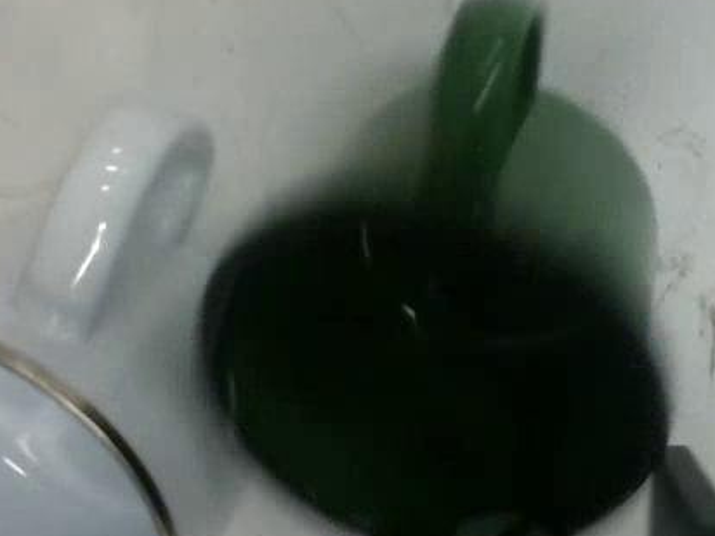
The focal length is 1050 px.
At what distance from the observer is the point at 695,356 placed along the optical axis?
28.5 cm

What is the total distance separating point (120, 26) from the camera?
283 millimetres

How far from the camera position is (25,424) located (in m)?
0.320

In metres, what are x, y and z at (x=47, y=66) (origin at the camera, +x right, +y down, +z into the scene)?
(-0.082, -0.053, 0.290)

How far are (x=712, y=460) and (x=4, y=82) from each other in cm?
22.2

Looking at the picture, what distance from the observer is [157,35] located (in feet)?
0.926

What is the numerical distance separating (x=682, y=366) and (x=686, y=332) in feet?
0.034

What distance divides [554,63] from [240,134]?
0.085 meters

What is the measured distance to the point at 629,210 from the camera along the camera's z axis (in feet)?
0.873

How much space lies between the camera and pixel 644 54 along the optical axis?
0.263 meters

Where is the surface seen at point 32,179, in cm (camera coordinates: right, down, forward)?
(-9.0, -2.4, 30.1)

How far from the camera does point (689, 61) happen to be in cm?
26.2

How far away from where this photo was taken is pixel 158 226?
11.50 inches

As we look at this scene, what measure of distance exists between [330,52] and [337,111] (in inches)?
0.60
